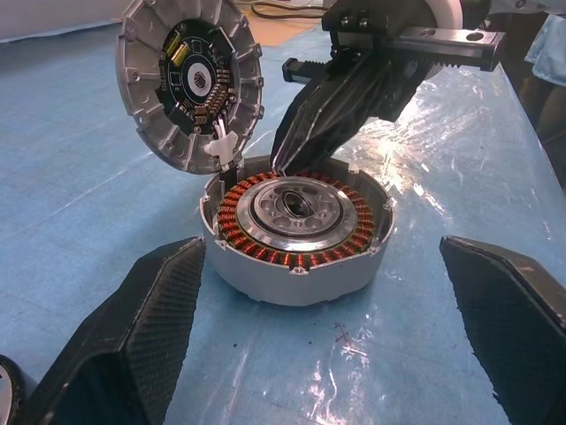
| estimated depth of the point at (77, 288) | 167 millimeters |
| sensor-to-point at (340, 378) distance | 139 millimeters |
| distance from the point at (77, 288) to the point at (340, 378) | 130 millimeters |
| deeper object, the point at (217, 135) vs the point at (118, 161) | The point at (118, 161) |
| direct distance the point at (118, 161)–the point at (355, 281) | 200 millimeters |
